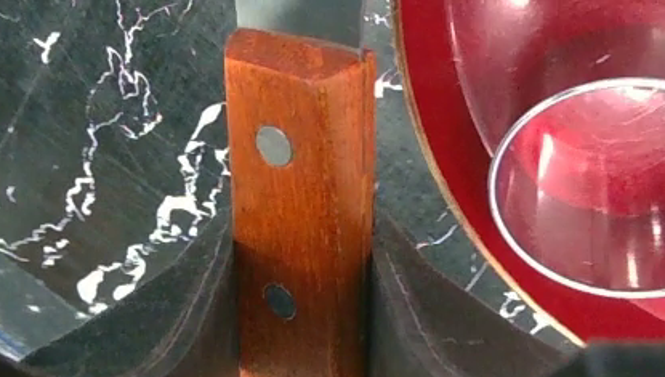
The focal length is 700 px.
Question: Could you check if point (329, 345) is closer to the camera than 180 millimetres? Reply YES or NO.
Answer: YES

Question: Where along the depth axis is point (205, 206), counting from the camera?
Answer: 284 millimetres

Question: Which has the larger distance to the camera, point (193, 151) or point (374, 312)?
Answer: Point (193, 151)

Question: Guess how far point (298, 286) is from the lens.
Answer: 114 millimetres

